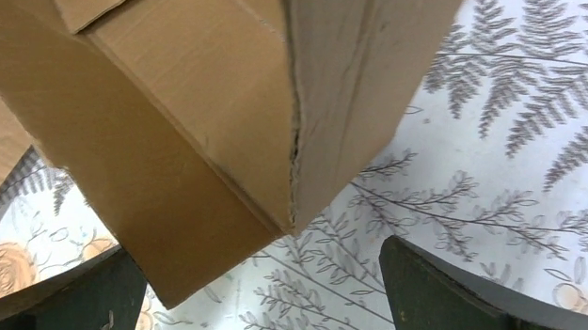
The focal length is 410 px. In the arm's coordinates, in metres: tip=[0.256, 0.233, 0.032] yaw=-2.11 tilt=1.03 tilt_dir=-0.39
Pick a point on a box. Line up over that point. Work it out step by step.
Box: at (202, 83)
Going straight down, the gripper lands at: (274, 246)
Gap right in the image ≈ -0.033 m
Gap up in the image ≈ 0.073 m
Image right, in the arm's axes = (cos(yaw), sin(yaw)) = (cos(-2.11), sin(-2.11)) = (-0.513, -0.858)
Image up, in the arm's axes = (-sin(yaw), cos(yaw)) = (0.858, -0.513)
Move = gap right · image right + gap up · image up = -0.033 · (-0.513, -0.858) + 0.073 · (0.858, -0.513) = (0.080, -0.009) m
New position = tip + move = (0.256, 0.233) + (0.080, -0.009) = (0.336, 0.224) m
Distance to move = √(0.080² + (-0.009)²) = 0.081 m
Already lined up (within 0.02 m)? 0.081 ≥ 0.02, so no
